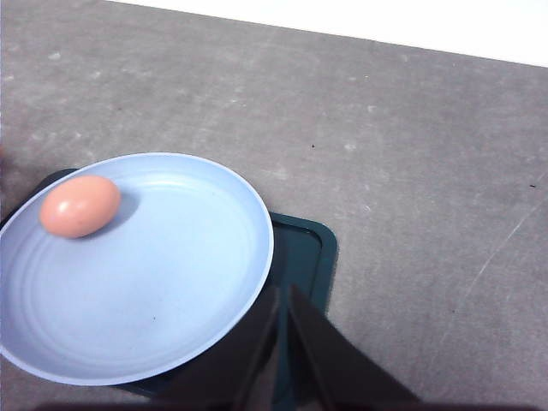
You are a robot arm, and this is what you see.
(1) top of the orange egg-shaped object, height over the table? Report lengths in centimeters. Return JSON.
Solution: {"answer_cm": 4.9}
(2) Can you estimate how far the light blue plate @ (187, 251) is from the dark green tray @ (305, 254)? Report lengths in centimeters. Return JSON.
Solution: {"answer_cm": 9.4}
